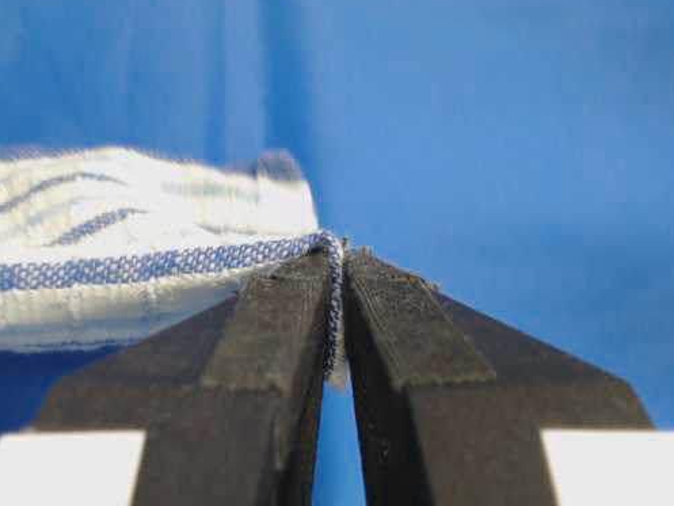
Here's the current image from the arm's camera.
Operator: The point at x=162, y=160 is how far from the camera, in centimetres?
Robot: Approximately 25.8 centimetres.
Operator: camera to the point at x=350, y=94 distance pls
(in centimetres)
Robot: The depth is 28.1 centimetres.
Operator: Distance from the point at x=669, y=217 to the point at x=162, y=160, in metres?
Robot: Approximately 0.166 metres.
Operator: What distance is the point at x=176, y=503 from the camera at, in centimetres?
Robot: Looks like 6.6 centimetres.
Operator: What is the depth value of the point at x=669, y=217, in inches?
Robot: Its depth is about 11.3 inches.
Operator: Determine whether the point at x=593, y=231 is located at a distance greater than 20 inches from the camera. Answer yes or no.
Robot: no
